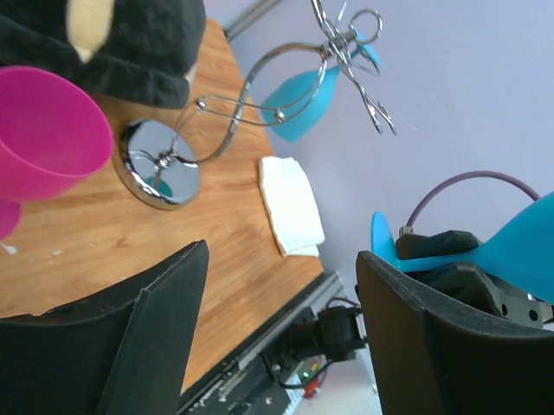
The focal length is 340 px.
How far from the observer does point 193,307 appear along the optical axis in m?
0.127

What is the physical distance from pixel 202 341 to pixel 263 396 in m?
0.147

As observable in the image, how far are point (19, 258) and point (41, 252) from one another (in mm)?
21

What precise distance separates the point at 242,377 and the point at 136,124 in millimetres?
411

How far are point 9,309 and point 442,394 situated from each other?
377 mm

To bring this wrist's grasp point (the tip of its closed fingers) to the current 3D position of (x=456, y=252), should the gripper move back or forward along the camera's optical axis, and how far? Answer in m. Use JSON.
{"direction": "forward", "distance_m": 0.049}

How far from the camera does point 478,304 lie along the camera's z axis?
223 mm

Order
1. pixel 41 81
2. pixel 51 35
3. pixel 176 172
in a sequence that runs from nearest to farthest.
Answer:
pixel 41 81 → pixel 51 35 → pixel 176 172

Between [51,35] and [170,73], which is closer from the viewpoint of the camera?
[51,35]

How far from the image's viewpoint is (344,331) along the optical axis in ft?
1.773

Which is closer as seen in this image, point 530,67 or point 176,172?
point 176,172

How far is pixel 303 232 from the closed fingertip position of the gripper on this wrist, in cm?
65.4

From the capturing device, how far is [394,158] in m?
0.806

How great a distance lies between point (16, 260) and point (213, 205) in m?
0.313

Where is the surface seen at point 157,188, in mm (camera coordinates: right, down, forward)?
(-179, -32, 482)

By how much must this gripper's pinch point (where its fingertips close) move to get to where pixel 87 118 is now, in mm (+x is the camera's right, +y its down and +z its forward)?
(-154, -92, 118)

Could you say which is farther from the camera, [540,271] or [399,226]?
[399,226]

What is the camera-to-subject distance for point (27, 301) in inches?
12.66

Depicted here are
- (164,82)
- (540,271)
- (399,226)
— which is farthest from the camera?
(399,226)

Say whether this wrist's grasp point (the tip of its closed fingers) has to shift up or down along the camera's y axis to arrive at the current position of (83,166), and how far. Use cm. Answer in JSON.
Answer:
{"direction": "up", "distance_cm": 5.3}

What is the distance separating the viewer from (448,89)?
2.399 ft

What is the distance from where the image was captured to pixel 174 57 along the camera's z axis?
1.257 ft

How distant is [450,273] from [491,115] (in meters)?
0.660

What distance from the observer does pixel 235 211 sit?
64.7cm

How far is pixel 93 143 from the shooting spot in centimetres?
26.8

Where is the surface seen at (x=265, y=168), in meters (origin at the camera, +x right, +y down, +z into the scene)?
(-0.038, -0.096, 0.764)

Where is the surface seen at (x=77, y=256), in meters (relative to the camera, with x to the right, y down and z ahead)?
(-0.230, 0.051, 0.376)
